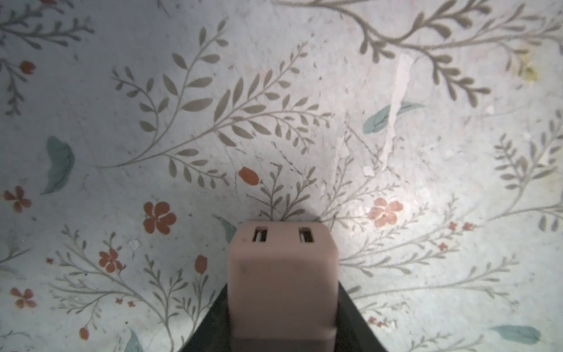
How far does the floral counter seen at x=426, y=170 lie from the point of view of this shot? Roughly is fine.
~8 cm

Compute the depth of the pale scuffed strip seen at x=399, y=88 in camera coordinates. Roughly is fine.
~8 cm

In this picture, how far from the camera is the surface at x=87, y=141? Roughly is fine.
~9 cm

Work out which of the surface at x=185, y=295 and the dusty-pink plug seen at x=283, y=274 is closer to the camera.
The dusty-pink plug seen at x=283, y=274

